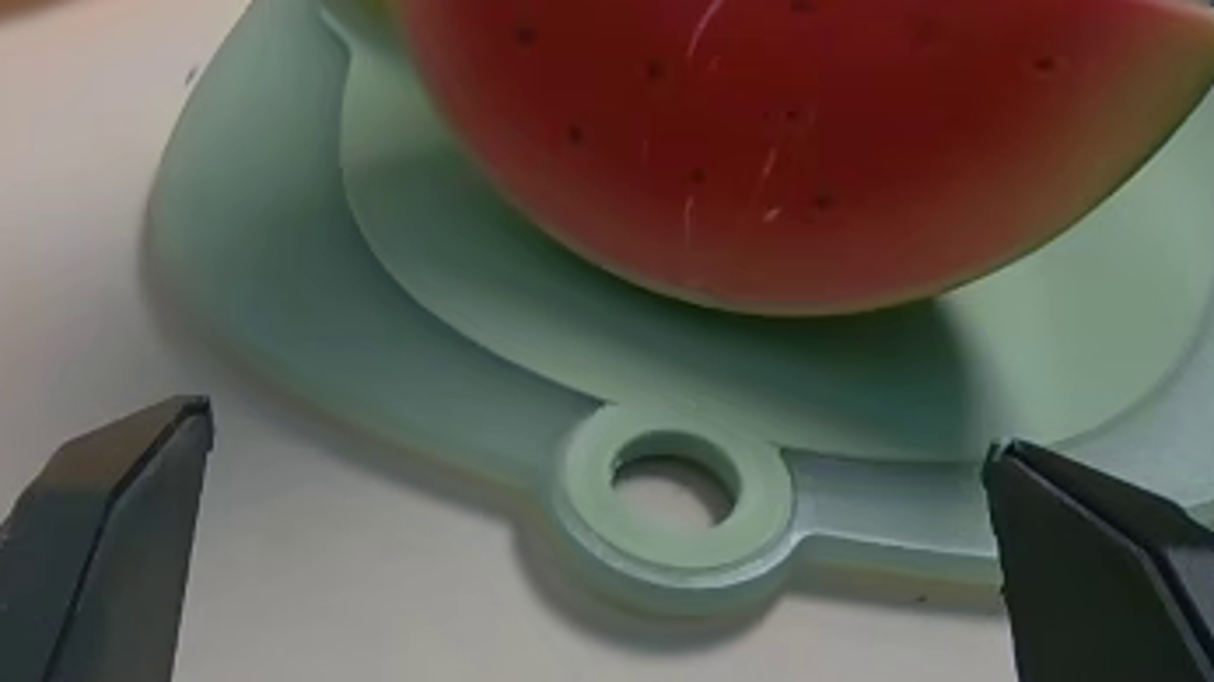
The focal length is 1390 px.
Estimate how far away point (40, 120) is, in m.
0.281
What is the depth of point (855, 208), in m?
0.213
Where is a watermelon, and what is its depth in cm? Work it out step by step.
Position in the image: (767, 113)
Edges: (402, 33), (1109, 189)
Apparent size = √((1109 − 402)² + (189 − 33)²) = 724 px
True size ≈ 11.6 cm
Distance = focal length × true size ÷ apparent size = 1390 × 11.6 ÷ 724 = 22.3 cm
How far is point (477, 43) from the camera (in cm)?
22.9
